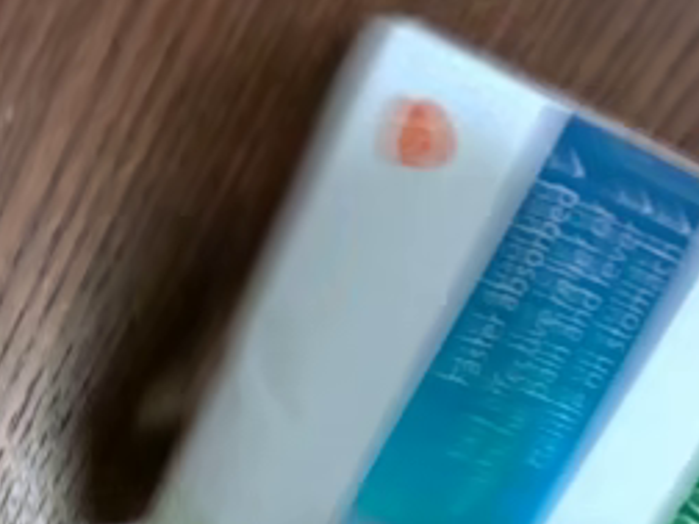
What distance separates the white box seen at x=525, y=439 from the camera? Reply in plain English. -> The white box seen at x=525, y=439 sits about 7.4 centimetres away.
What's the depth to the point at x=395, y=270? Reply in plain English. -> Roughly 7.1 centimetres from the viewpoint.
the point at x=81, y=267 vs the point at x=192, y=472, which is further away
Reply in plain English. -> I think the point at x=81, y=267.
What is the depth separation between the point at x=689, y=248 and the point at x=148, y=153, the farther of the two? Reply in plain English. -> 2.6 centimetres behind.
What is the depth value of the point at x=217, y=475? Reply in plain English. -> Maybe 7.8 centimetres.
